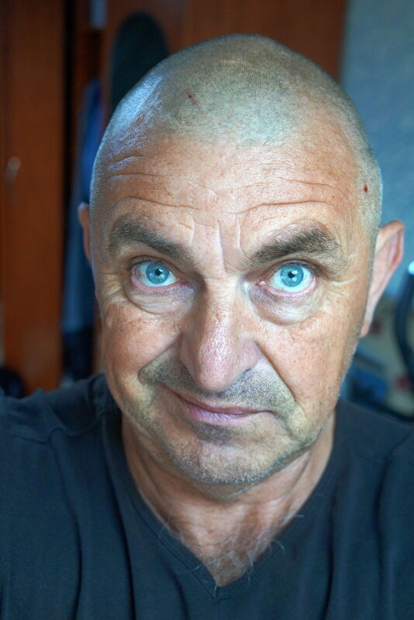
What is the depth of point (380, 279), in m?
0.454
